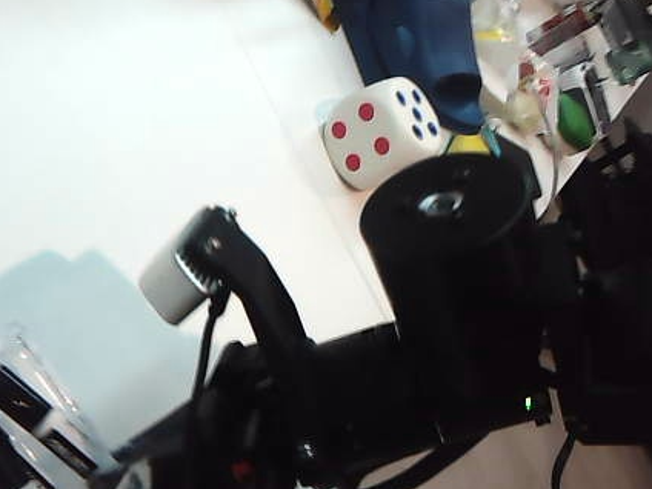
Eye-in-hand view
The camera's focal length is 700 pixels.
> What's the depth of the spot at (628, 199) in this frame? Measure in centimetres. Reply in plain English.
From the viewpoint of this photo, the spot at (628, 199) is 251.9 centimetres away.
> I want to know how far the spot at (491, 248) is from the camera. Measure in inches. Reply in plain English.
From the lens, the spot at (491, 248) is about 9.2 inches away.
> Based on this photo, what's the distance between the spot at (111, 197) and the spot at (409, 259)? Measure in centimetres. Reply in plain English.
The segment joining the spot at (111, 197) and the spot at (409, 259) has a length of 26.4 centimetres.
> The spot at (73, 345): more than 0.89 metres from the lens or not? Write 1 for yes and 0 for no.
0
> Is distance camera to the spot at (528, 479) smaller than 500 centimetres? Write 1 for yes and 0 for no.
1
